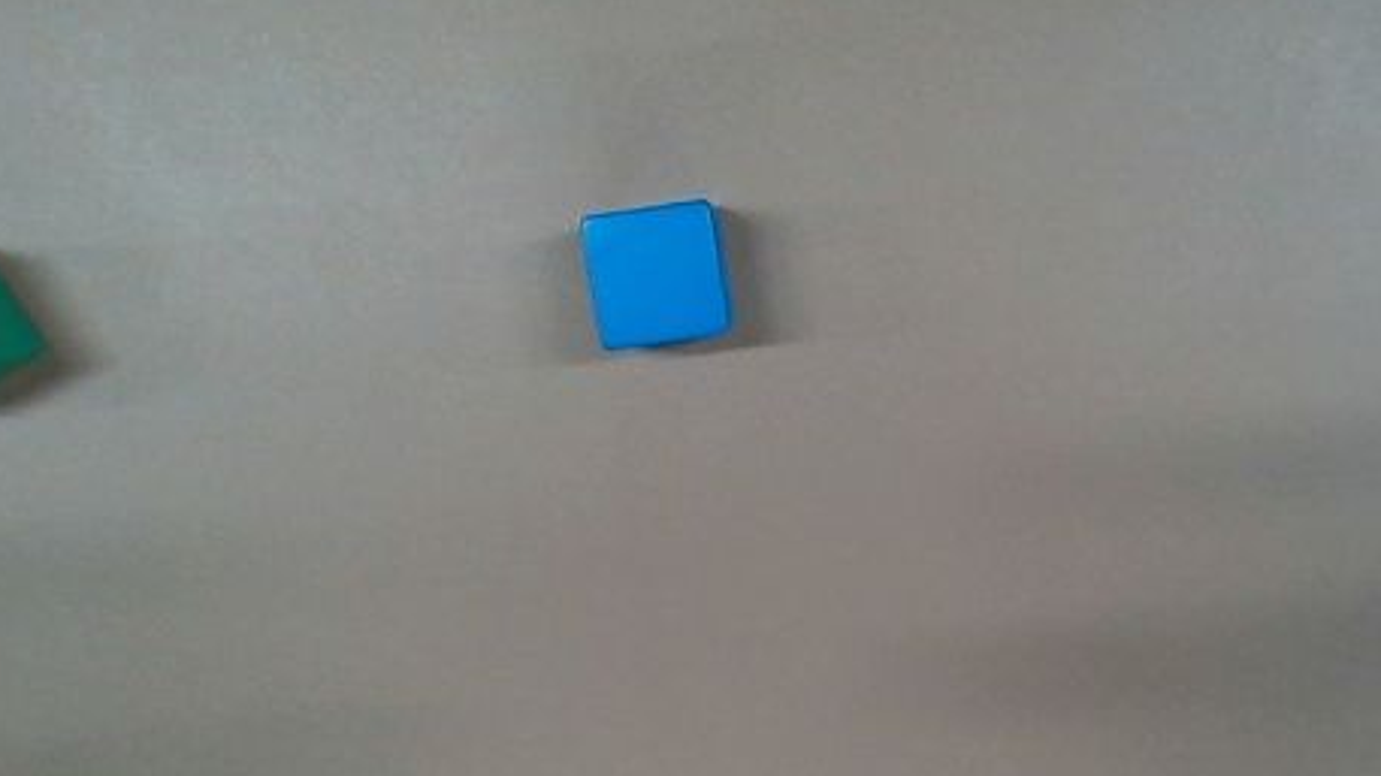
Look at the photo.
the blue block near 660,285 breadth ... 5.0 centimetres
